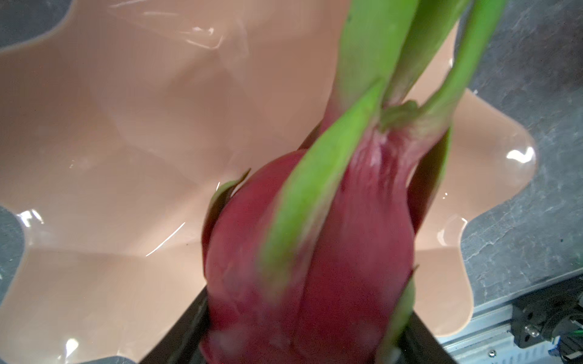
(1) How far back from the lens is point [120, 163], in inches? Answer in a sentence.
Solution: Point [120, 163] sits 4.9 inches from the camera.
(2) Need depth of point [195, 189] from the camera. I need it in inches. Answer in a sentence.
Solution: The camera is separated from point [195, 189] by 5.4 inches.
(3) Is point [188, 152] farther from the camera than point [497, 317]? Answer yes or no.
Solution: no
(4) In terms of distance from the camera, by what margin does point [488, 282] exceed point [526, 89], in inches? Answer in a sentence.
Solution: Point [488, 282] is farther from the camera than point [526, 89] by 2.2 inches.
(5) Could you estimate how far point [487, 49] is from the camera, in inches? Answer in a sentence.
Solution: The z-distance from the camera to point [487, 49] is 6.0 inches.
(6) how far away is point [526, 89] from point [488, 282]
I need it in inches. Answer in a sentence.
Solution: The distance from point [488, 282] to point [526, 89] is 7.3 inches.
